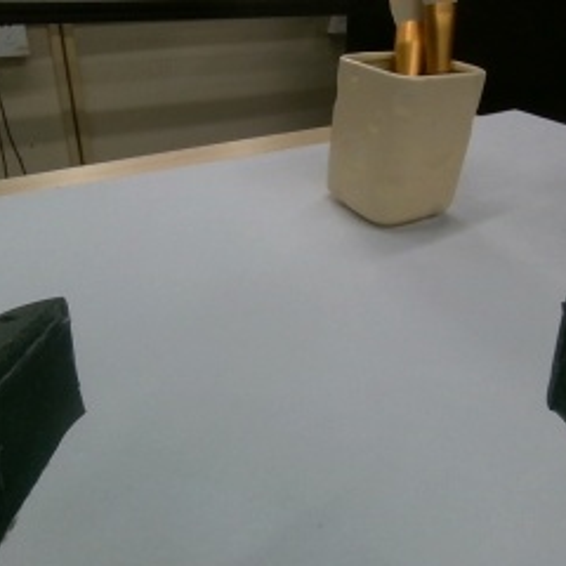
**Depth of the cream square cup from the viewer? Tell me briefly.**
0.340 metres.

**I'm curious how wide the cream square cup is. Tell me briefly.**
0.096 metres, roughly.

